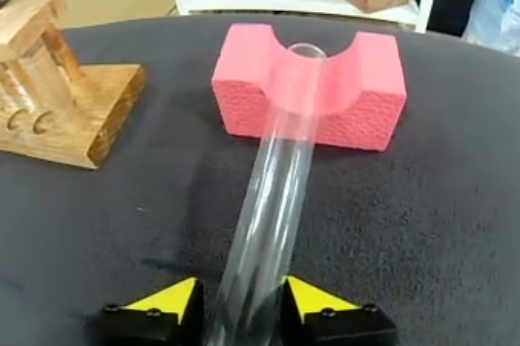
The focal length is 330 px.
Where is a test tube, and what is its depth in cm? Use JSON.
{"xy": [244, 320], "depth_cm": 10.1}
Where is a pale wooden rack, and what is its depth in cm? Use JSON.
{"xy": [25, 98], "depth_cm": 16.8}
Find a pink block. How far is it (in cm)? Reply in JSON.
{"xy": [362, 86], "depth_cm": 12.2}
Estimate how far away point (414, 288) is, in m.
0.112
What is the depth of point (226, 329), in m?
0.099
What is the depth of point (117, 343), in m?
0.065
